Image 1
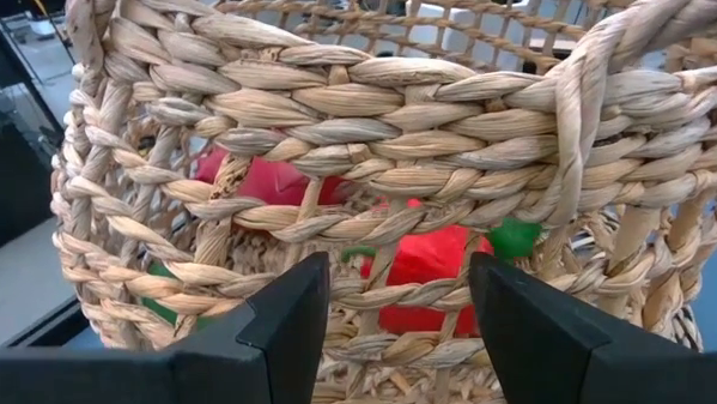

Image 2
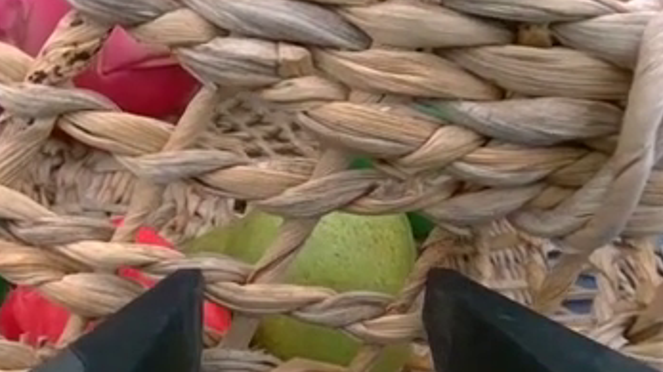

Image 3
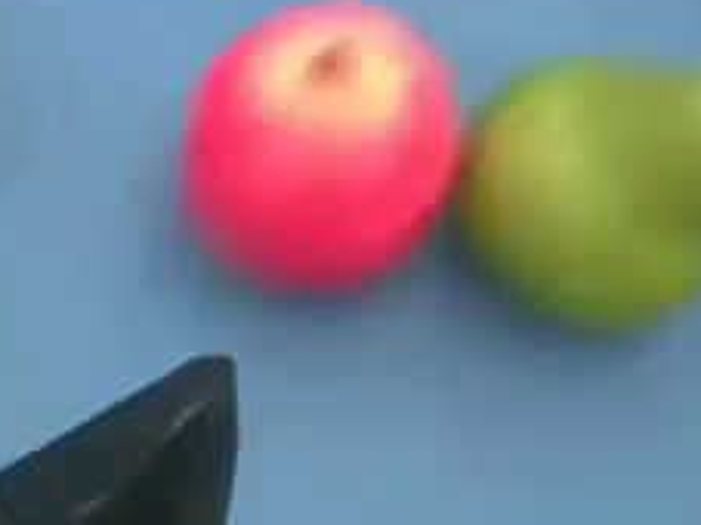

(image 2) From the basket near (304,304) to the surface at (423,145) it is 0.034 meters.
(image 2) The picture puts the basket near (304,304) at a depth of 0.107 meters.
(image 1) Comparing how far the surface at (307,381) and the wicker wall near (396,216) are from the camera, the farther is the wicker wall near (396,216).
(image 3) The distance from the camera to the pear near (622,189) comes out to 0.240 meters.
